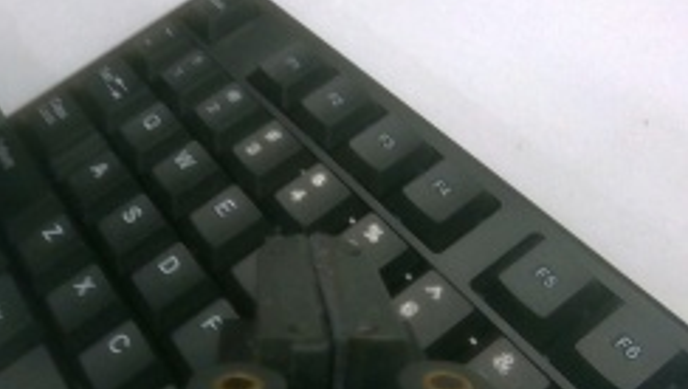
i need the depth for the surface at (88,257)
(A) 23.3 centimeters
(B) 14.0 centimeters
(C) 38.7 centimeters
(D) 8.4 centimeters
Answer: B
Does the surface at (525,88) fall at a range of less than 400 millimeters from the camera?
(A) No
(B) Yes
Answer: B
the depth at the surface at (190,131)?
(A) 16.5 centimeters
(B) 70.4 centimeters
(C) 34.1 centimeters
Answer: A
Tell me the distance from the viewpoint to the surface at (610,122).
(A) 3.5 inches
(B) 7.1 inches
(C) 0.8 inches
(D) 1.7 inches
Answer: B
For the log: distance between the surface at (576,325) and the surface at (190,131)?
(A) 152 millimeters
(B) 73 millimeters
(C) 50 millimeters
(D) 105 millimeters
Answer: D
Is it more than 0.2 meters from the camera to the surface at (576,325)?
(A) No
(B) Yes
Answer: A
